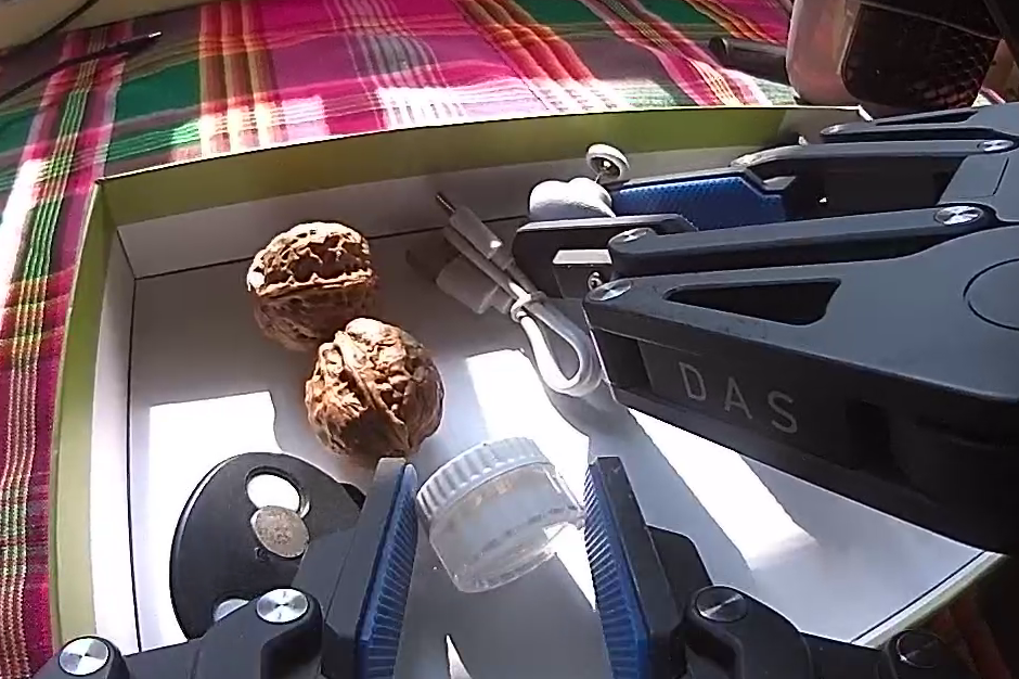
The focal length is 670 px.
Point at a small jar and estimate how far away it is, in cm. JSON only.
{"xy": [495, 503], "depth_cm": 11.0}
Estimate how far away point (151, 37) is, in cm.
26.3
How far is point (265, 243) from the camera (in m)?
0.168
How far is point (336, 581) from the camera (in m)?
0.083
